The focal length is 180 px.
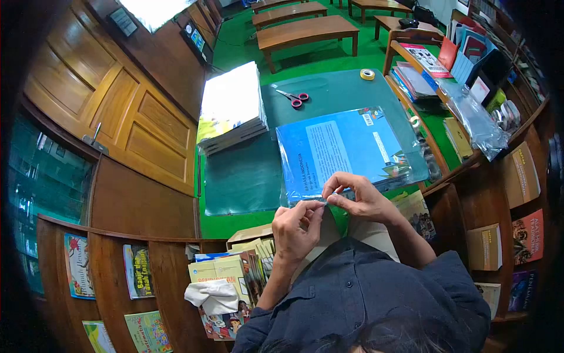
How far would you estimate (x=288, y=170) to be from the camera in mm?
411

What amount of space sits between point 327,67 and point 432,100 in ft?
3.700

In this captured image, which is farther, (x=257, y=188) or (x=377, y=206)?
(x=257, y=188)

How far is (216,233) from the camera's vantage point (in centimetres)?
123.5

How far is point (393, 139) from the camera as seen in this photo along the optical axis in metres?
0.380

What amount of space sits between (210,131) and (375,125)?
0.448 meters

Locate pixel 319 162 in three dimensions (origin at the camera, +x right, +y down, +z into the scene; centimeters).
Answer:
(8.1, -3.8, 41.5)

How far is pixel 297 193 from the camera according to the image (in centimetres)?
39.5

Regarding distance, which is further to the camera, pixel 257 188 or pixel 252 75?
pixel 252 75

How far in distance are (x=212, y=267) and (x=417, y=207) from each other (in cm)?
99.7

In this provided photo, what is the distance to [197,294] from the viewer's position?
1.465ft

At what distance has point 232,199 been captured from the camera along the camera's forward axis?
44.7 centimetres

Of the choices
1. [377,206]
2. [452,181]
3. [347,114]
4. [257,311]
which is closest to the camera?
[377,206]

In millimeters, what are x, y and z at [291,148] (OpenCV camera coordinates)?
(17, -74, 440)

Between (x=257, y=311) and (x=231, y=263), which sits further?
(x=231, y=263)

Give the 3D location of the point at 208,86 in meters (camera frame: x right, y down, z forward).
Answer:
(-0.279, -0.340, 0.559)

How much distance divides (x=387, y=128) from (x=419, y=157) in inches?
4.49

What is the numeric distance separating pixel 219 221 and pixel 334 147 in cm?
112.0

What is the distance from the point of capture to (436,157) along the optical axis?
25.30 inches

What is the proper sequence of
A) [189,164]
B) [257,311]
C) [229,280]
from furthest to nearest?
[189,164] > [229,280] > [257,311]

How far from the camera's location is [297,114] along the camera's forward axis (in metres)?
0.485

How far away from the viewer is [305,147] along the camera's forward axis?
0.434 m

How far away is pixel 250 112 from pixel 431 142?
2.781 ft
